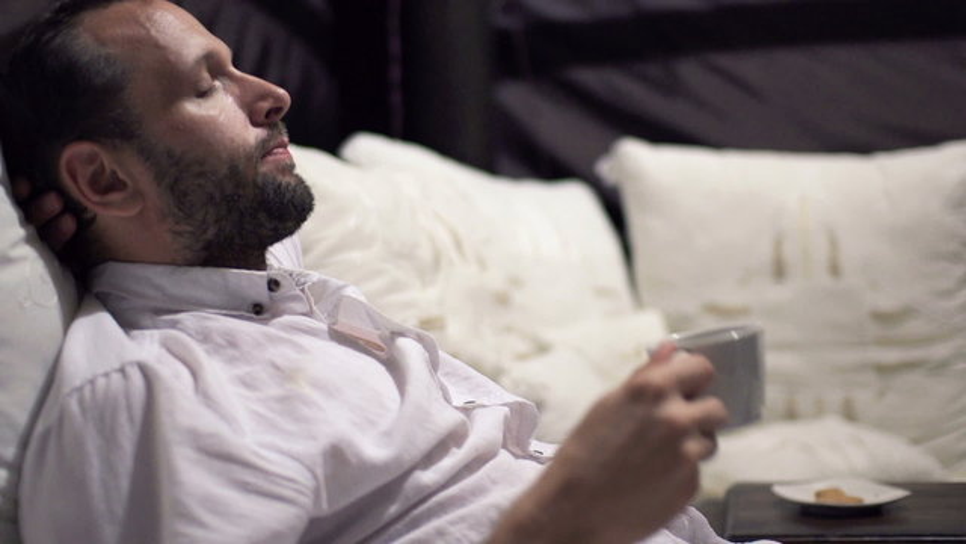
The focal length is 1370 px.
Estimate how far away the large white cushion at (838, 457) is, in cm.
210.2
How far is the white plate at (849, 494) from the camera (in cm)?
167.5
